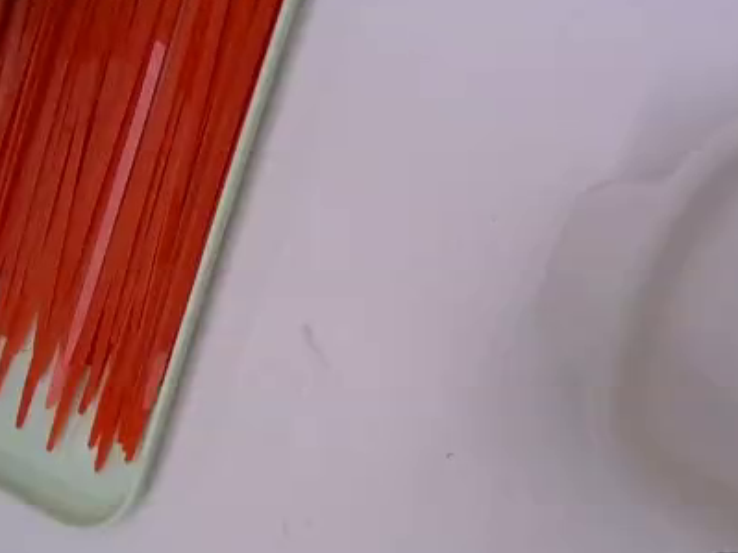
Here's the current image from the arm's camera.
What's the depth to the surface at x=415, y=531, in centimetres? around 29.0 cm
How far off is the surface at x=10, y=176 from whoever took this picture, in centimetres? around 34.0 cm
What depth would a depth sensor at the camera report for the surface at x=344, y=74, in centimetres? around 30.6 cm
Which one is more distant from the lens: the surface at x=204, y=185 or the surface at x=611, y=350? the surface at x=204, y=185
